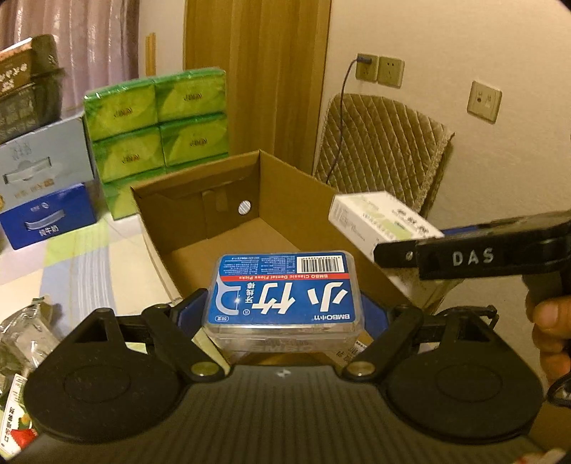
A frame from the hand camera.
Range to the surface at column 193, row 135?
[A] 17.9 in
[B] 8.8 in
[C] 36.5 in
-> [A] 17.9 in
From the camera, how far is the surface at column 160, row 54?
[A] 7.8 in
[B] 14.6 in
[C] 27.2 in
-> [C] 27.2 in
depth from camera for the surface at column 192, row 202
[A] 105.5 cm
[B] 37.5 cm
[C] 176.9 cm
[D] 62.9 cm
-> [B] 37.5 cm
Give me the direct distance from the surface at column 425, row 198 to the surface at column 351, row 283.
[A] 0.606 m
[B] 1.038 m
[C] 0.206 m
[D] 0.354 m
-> [A] 0.606 m
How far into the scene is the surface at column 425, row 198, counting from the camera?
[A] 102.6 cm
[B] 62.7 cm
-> [B] 62.7 cm
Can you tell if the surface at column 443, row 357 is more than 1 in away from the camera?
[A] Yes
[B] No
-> [A] Yes
